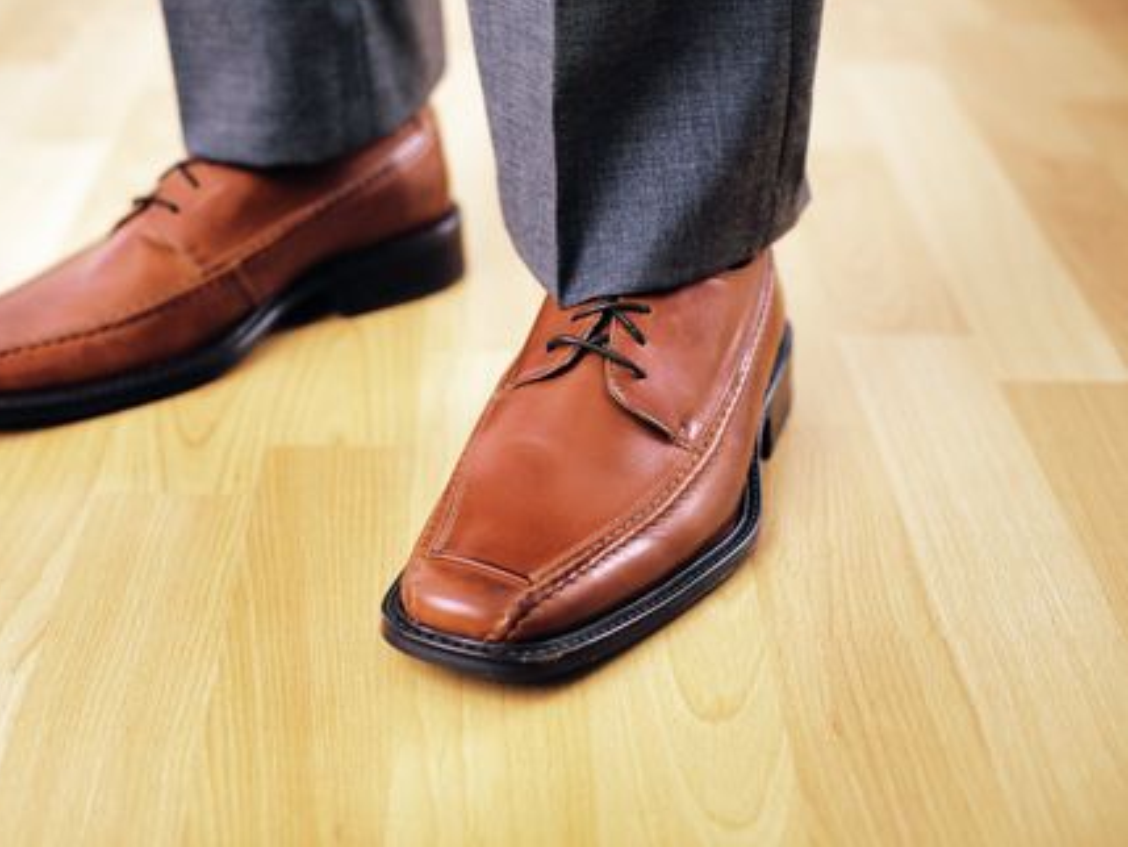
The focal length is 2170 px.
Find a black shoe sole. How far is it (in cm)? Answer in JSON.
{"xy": [222, 353], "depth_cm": 101.9}
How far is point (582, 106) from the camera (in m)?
0.852
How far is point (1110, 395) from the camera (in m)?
0.998
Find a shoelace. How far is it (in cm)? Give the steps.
Pixel: (603, 332)
Edge pixels: (548, 348), (650, 311)
Size in pixels = sqrt((650 - 548)^2 + (348 - 311)^2) = 109 px
True size: about 4.4 cm
Distance from the camera = focal length * true size / size in pixels = 2170 * 4.4 / 109 = 87.6 cm
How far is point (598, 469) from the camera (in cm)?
85.3
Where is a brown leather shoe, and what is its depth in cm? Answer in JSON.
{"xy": [198, 285], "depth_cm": 100.4}
